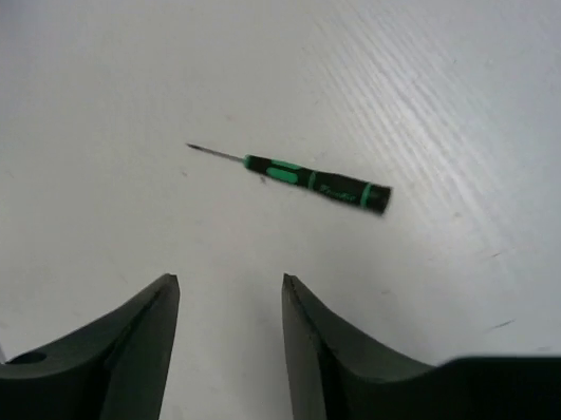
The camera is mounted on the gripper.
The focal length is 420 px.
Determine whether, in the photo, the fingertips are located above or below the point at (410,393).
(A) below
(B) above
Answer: B
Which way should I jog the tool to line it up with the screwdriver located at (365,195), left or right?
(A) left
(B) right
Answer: B
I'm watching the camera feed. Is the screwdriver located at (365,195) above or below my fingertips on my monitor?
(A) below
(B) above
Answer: B
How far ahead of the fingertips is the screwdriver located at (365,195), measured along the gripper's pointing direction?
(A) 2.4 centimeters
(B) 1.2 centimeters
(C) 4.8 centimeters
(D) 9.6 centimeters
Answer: D
